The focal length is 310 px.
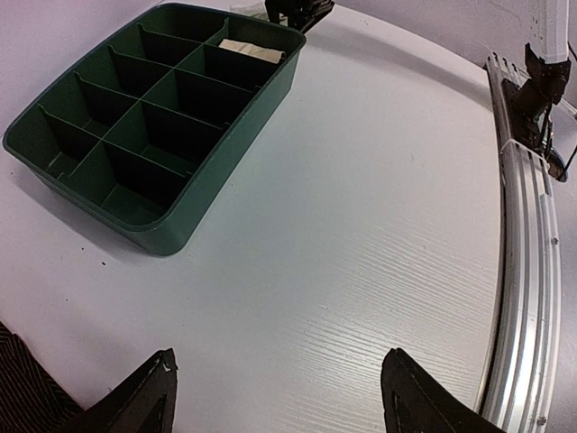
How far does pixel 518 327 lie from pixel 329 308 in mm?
230

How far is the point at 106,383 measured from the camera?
21.3cm

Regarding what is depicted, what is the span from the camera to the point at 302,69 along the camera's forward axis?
1.406 feet

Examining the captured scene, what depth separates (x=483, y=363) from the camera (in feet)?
0.815

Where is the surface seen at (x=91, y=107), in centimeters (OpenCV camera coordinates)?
(-24.0, -13.1, 32.6)

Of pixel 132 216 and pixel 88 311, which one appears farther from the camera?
pixel 132 216

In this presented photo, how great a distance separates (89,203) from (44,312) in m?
0.143

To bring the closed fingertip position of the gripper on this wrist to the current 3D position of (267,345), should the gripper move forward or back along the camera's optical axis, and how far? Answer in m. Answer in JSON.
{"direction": "forward", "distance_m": 0.155}

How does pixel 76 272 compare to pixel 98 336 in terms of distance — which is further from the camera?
pixel 76 272

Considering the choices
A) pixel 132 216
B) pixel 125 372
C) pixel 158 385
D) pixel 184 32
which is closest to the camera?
pixel 158 385

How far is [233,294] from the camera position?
267 mm

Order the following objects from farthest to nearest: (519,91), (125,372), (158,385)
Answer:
(519,91)
(125,372)
(158,385)

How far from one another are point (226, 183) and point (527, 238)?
1.280 feet

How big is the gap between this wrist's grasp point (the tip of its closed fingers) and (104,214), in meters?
0.176

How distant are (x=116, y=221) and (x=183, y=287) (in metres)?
0.095

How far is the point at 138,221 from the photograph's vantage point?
0.947 ft

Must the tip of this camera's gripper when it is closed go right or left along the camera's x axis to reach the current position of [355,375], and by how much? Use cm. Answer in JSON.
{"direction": "right", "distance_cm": 6.7}

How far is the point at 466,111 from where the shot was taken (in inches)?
17.14

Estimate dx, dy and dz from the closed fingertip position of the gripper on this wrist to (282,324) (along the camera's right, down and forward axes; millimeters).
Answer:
(3, 47, 165)

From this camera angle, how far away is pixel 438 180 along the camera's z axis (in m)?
0.353

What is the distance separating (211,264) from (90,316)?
0.130 meters

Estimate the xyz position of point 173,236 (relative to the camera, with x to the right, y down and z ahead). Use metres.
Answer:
(-0.087, 0.021, 0.240)

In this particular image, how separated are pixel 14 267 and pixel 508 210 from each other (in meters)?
0.619

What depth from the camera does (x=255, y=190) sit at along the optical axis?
1.050 feet

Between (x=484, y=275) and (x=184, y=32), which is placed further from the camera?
(x=184, y=32)

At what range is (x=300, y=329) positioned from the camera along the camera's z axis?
0.844ft

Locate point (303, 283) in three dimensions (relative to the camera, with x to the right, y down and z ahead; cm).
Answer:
(2.2, 6.7, 27.8)
